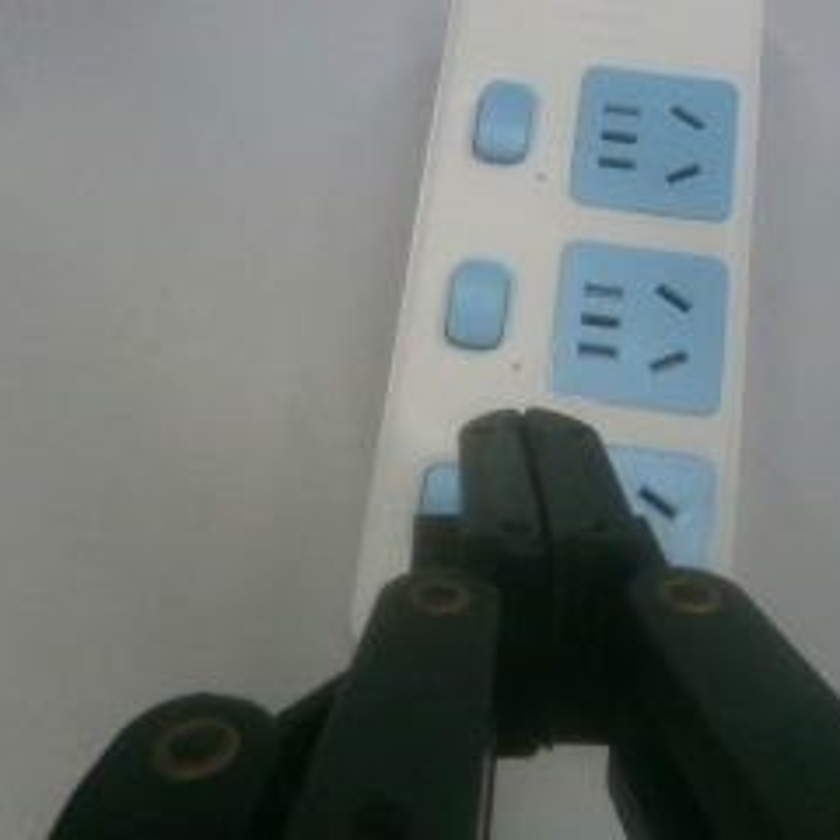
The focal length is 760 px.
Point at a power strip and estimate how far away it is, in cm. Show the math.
Location: (575, 292)
Edge pixels: (403, 304), (742, 323)
Span in the image = √((742 − 403)² + (323 − 304)²) = 340 px
Actual span ≈ 6.9 cm
Depth = focal length × actual span ÷ span in the image = 760 × 6.9 ÷ 340 = 15.4 cm
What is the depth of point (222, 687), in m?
0.167
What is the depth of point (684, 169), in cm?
16.2
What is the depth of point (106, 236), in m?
0.190
